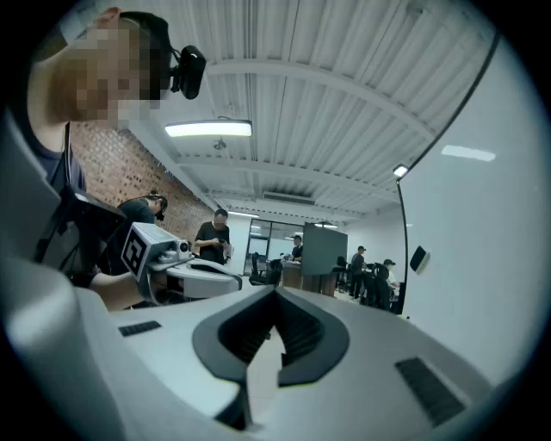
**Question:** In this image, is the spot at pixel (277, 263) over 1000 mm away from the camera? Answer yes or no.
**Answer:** Yes

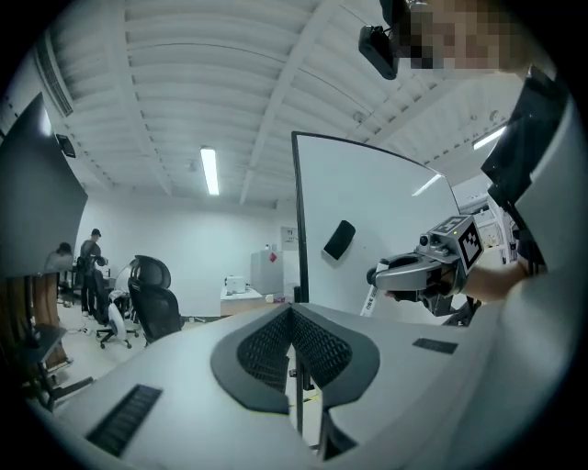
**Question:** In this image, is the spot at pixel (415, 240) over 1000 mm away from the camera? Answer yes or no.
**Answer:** No

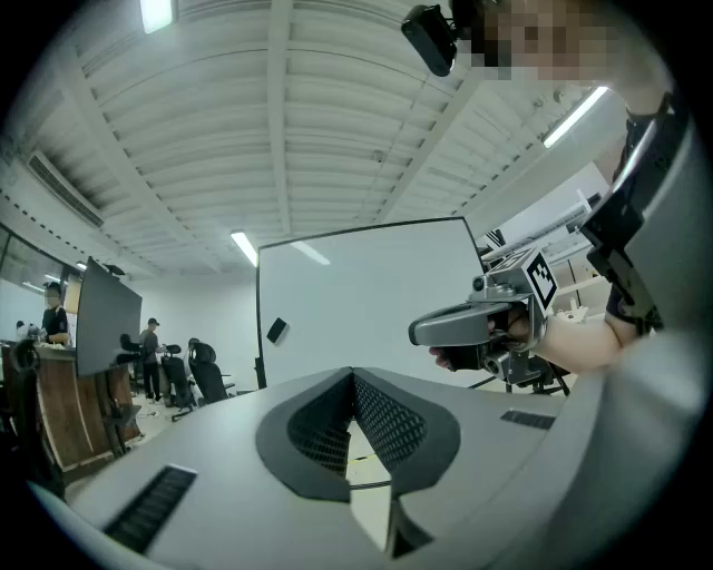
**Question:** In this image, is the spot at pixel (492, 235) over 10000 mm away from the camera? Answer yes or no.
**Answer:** No

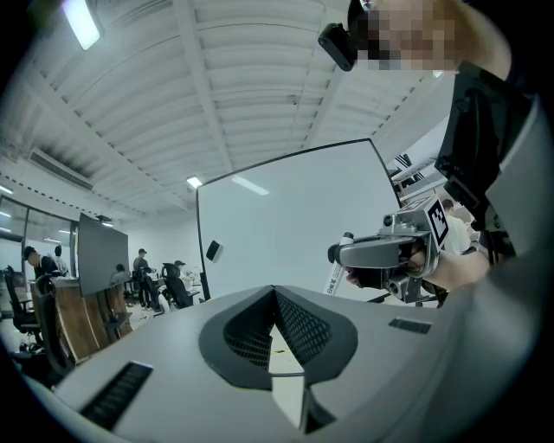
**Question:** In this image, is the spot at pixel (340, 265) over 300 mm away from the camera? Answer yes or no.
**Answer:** No

